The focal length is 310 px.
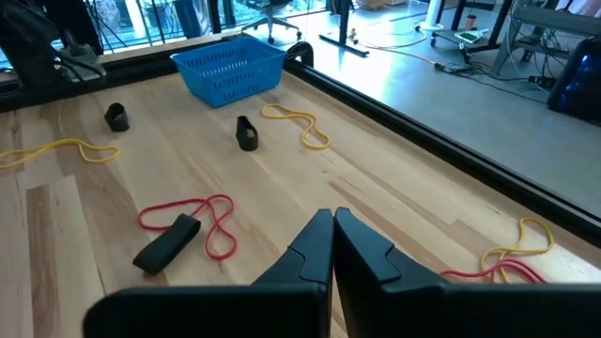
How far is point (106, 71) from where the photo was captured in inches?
20.55

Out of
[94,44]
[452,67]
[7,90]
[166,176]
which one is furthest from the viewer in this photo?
[452,67]

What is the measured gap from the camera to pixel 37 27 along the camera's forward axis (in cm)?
42.4

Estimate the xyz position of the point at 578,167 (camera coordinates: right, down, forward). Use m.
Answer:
(1.505, -0.004, 1.667)

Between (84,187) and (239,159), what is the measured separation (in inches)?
6.58

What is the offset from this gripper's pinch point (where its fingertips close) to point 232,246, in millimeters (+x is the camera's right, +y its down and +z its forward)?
(-76, 51, 161)

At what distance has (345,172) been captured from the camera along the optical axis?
34.9cm

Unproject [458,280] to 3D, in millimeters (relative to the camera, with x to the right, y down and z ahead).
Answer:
(124, 91, 246)

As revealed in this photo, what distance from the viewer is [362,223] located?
3.46 inches

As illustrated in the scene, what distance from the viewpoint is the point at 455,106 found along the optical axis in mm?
2214

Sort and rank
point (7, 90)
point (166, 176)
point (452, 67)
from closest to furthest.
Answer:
point (166, 176)
point (7, 90)
point (452, 67)

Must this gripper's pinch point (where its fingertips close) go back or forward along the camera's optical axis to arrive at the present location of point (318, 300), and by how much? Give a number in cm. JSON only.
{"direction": "back", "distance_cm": 7.5}

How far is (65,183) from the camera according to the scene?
1.079 feet

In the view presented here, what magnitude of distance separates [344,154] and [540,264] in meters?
0.22

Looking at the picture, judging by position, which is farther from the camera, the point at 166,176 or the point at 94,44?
the point at 94,44

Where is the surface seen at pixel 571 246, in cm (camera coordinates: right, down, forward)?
(23.9, 7.0, 27.2)

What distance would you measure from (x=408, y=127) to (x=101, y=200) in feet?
1.20

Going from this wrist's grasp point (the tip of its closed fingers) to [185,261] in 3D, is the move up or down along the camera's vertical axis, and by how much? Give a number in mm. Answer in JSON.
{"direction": "down", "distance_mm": 60}

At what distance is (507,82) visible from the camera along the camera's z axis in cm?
255.0

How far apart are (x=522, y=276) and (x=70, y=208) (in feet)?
1.37

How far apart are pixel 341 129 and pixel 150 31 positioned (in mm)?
3351

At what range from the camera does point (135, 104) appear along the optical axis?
1.542ft

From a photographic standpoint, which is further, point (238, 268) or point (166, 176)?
point (166, 176)

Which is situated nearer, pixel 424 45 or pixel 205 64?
pixel 205 64

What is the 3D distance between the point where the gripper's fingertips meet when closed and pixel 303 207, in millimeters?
199

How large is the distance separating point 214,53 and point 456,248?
0.47 meters

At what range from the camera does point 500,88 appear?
2.45 metres
